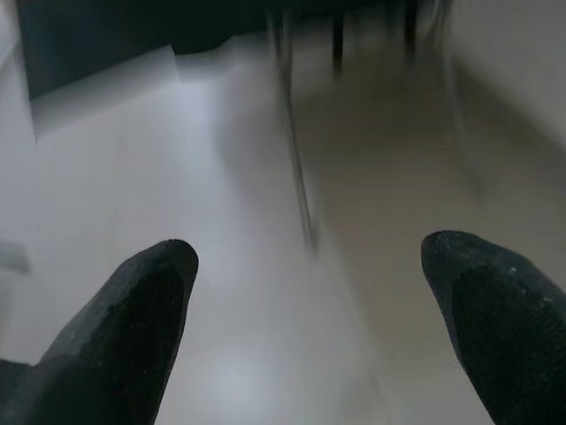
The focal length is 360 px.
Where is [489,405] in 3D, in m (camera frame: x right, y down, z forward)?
(0.040, 0.038, 0.071)

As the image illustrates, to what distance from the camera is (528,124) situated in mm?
908

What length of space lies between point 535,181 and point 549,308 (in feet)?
3.119

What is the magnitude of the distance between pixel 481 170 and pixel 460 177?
0.183 ft

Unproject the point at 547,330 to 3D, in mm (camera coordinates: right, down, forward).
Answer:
(44, 20, 61)

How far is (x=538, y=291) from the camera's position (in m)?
0.063

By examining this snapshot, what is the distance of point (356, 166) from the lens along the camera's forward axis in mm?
916

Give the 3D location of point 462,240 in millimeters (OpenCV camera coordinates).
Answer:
(41, 7, 86)

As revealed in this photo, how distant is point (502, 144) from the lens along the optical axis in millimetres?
893

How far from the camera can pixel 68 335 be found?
6.3cm

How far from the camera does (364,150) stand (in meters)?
0.939

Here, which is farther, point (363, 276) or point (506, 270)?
point (363, 276)

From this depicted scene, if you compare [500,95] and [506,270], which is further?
[500,95]

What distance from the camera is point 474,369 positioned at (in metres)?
0.076

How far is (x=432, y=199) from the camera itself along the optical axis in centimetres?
84.7

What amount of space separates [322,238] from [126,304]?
2.586ft

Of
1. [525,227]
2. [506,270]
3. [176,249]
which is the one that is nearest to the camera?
[506,270]

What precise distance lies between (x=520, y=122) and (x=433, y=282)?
1.020m

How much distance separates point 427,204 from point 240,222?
1.462ft

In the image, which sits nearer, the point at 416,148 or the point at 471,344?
the point at 471,344

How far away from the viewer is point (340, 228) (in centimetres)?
84.8

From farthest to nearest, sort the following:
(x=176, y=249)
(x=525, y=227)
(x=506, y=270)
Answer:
1. (x=525, y=227)
2. (x=176, y=249)
3. (x=506, y=270)

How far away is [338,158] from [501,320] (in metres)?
0.886
